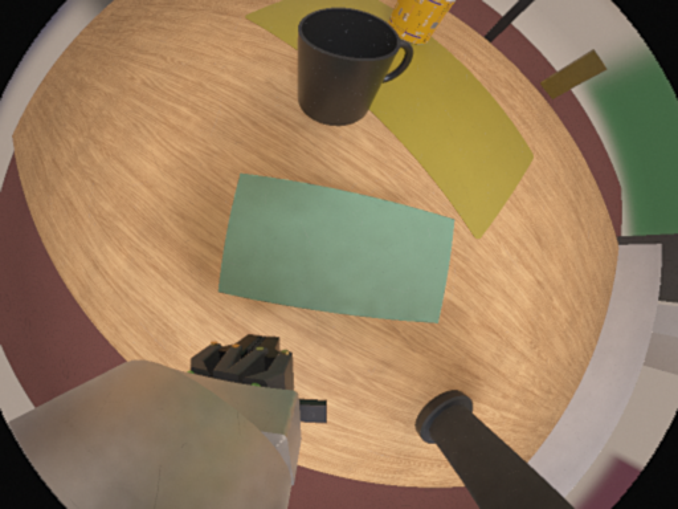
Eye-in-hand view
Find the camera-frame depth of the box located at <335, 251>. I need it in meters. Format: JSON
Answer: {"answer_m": 0.134}
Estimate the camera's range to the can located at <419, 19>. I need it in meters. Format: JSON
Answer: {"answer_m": 0.193}
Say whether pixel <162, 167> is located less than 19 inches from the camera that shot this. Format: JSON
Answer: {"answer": true}
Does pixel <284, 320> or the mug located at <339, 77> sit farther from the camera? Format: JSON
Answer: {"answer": "pixel <284, 320>"}
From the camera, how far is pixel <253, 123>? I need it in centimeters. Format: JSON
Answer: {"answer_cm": 22.0}
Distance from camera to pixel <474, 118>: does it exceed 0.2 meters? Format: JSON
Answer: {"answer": true}
